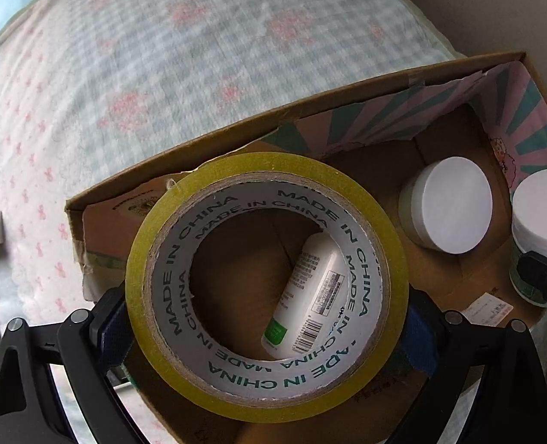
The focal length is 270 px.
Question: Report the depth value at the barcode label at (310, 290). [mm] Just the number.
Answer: 150

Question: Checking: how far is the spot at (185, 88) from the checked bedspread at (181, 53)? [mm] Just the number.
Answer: 41

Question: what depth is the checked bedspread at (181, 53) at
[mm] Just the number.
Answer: 195

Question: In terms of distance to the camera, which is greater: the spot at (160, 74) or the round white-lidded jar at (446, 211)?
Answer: spot at (160, 74)

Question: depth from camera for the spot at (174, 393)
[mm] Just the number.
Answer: 112

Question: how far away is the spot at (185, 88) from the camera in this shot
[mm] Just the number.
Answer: 195

